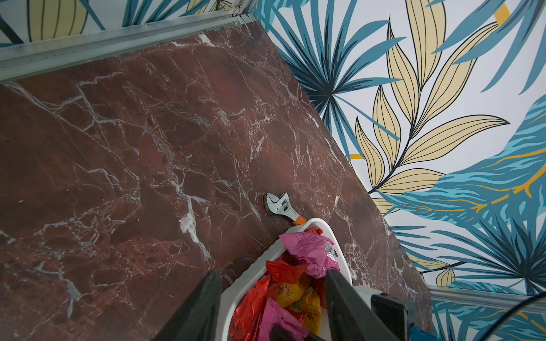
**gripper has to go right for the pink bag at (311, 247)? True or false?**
true

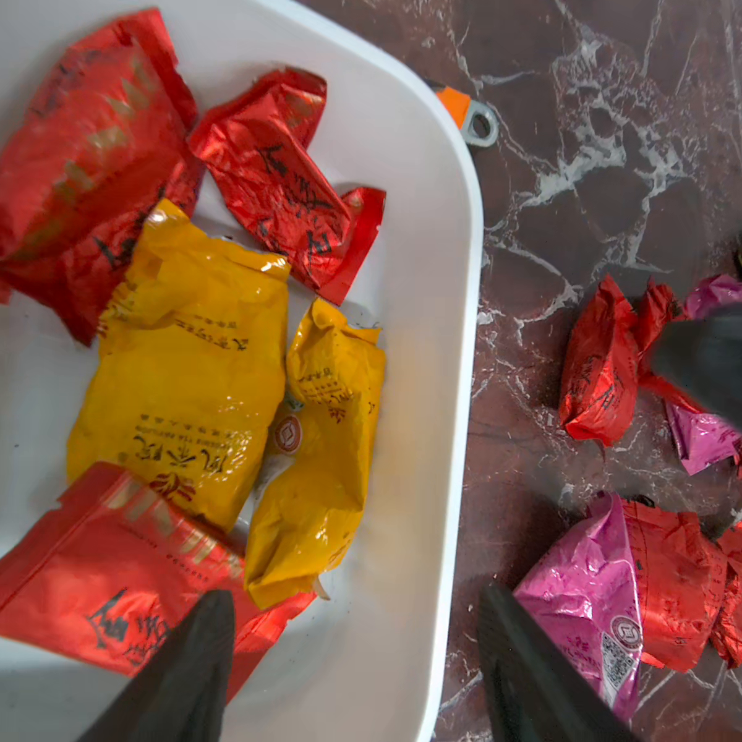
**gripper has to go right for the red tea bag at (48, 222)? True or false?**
false

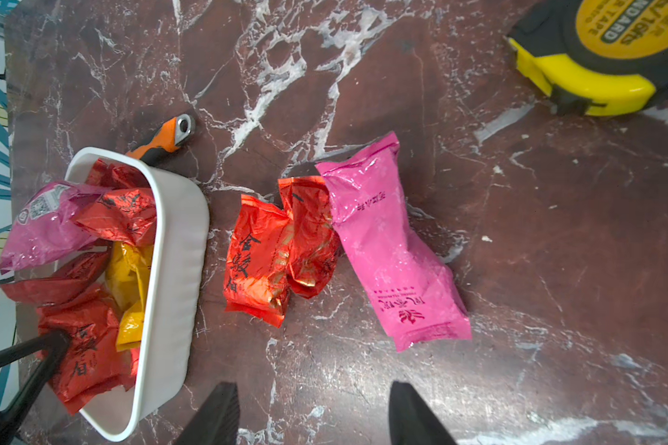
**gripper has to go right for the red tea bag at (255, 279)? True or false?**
false

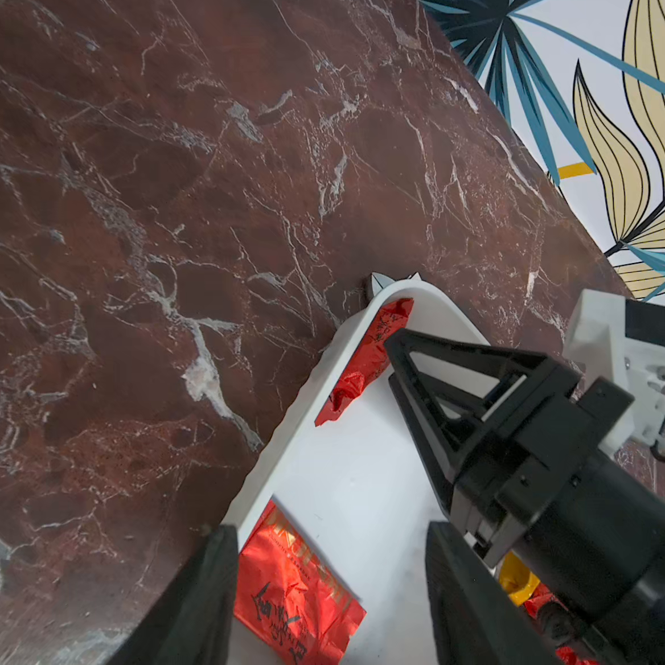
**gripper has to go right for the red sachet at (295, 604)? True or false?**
false

